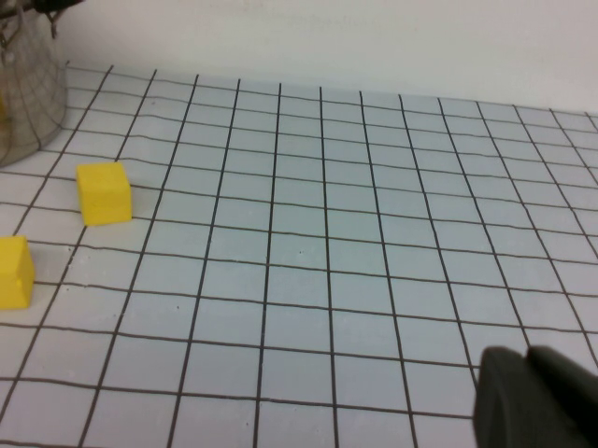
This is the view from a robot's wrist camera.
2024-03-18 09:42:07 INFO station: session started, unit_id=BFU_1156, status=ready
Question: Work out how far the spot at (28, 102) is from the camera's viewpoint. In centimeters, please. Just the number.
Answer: 52.9

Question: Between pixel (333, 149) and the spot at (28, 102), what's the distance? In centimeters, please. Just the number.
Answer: 30.2

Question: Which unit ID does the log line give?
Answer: The unit ID is BFU_1156.

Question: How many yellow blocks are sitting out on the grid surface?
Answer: There are two yellow blocks on the grid.

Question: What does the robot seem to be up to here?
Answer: Probably picking up or moving blocks

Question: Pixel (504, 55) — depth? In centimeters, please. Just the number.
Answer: 72.5

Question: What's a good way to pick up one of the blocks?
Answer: Grip it gently by two opposite sides

